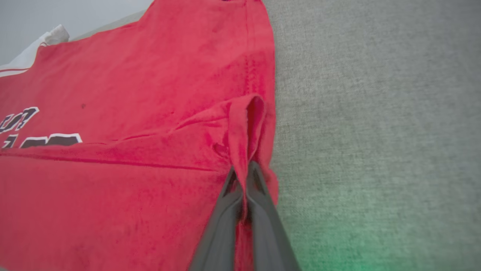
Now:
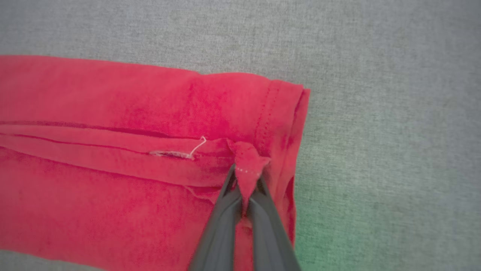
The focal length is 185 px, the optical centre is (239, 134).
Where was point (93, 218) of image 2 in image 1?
out of view
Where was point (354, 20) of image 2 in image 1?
[358, 78]
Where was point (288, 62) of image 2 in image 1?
[291, 149]
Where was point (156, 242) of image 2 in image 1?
out of view
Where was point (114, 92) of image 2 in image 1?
[103, 223]
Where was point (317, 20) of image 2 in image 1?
[314, 90]
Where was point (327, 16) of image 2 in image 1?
[324, 83]
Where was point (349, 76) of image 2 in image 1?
[374, 151]
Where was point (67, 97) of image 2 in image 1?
[60, 232]
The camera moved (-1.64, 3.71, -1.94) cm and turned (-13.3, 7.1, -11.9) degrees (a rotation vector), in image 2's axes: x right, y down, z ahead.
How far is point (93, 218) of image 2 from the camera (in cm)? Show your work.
In image 1: out of view, so can't triangulate
Depth ≈ 11.2 cm
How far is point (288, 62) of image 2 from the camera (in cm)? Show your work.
In image 1: (291, 149)
Lens distortion: small
Without the rotation = (291, 149) rotated by (13.3, -7.1, 11.9) degrees = (267, 114)
Disparity in y = 114 - 62 = 52 px
Pixels from centre = 114 - 134 = -20 px
Depth = (focal length · move down - pixels from centre · move ahead) / disparity = (185 · 3.71 - (-20) · (-1.94)) / 52 = (686.35 - 38.8) / 52 = 647.55 / 52 = 12.5 cm
